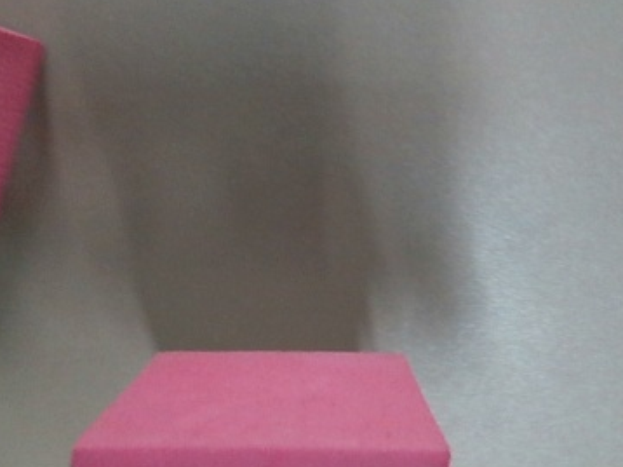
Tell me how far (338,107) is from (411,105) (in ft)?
0.072

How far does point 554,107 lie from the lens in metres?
0.198

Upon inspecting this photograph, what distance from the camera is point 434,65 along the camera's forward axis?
199 mm

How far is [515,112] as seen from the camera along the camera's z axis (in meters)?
0.199

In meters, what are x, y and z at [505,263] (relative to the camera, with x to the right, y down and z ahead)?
(0.059, 0.009, 0.205)

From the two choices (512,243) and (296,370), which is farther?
(512,243)

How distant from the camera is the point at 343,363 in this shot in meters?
0.157

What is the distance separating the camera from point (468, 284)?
20.7cm

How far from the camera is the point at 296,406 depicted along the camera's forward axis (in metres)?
0.127

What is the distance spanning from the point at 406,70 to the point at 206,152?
0.216ft

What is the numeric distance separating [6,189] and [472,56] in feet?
0.498

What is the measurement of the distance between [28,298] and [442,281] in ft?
0.438

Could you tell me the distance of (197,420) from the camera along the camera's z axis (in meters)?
0.119

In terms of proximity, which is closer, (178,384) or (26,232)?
(178,384)

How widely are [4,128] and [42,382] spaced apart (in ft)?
0.274

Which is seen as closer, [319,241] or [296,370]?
[296,370]

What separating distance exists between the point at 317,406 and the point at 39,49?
0.148m

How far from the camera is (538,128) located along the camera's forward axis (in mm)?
199

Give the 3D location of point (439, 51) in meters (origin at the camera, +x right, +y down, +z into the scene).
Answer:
(0.038, -0.054, 0.199)

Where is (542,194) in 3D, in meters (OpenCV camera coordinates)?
(0.069, -0.012, 0.201)

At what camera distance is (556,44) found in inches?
7.69
